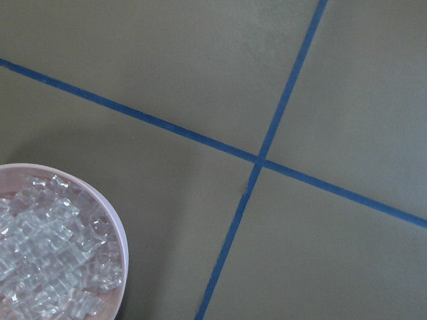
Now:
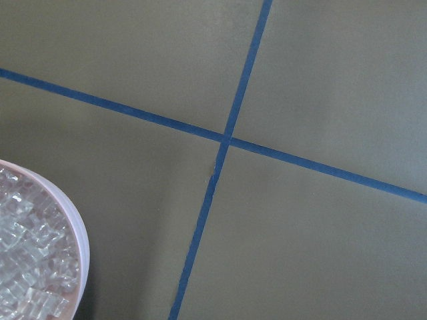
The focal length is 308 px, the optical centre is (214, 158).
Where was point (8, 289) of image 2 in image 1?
[52, 287]
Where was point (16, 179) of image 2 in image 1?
[66, 185]
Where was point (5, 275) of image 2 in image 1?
[50, 274]
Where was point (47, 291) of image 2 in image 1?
[85, 291]
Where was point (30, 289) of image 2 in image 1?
[72, 289]
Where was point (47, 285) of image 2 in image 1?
[89, 286]
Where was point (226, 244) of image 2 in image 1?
[252, 260]
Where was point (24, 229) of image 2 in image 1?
[71, 232]
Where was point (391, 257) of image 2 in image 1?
[409, 286]
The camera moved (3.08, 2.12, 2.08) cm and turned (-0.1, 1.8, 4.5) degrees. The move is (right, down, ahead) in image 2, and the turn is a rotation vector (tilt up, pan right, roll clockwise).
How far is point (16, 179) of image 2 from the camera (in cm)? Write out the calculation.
Same point in image 1: (66, 185)
Lens distortion: small
Without the rotation = (66, 185) rotated by (0.1, -1.8, -4.5) degrees = (57, 197)
Parallax in x = 57 - 16 = 41 px
Pixels from centre = 57 - 214 = -157 px
Depth = (focal length * move right - pixels from centre * move ahead) / parallax = (308 * 3.08 - (-157) * 2.08) / 41 = (948.64 - (-326.56)) / 41 = 1275.2 / 41 = 31.1 cm
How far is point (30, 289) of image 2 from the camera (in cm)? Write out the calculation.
Same point in image 1: (72, 289)
Lens distortion: small
Without the rotation = (72, 289) rotated by (0.1, -1.8, -4.5) degrees = (71, 302)
Parallax in x = 71 - 30 = 41 px
Pixels from centre = 71 - 214 = -143 px
Depth = (focal length * move right - pixels from centre * move ahead) / parallax = (308 * 3.08 - (-143) * 2.08) / 41 = (948.64 - (-297.44)) / 41 = 1246.08 / 41 = 30.4 cm
